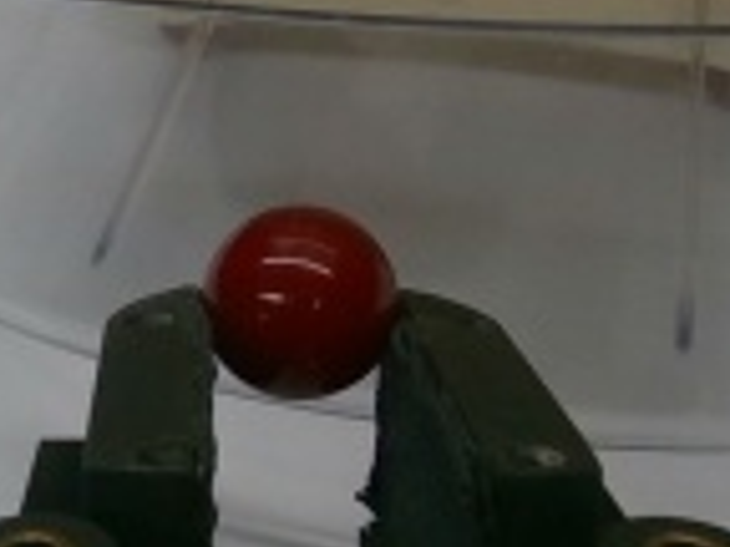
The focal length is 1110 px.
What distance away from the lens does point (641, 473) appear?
15.6 centimetres

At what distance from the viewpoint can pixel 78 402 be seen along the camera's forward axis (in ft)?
0.545

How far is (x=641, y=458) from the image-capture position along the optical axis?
0.157m

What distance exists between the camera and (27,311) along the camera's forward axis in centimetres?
17.4

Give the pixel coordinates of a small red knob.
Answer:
(301, 301)

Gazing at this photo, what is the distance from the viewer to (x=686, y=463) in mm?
157

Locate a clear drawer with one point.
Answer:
[479, 88]
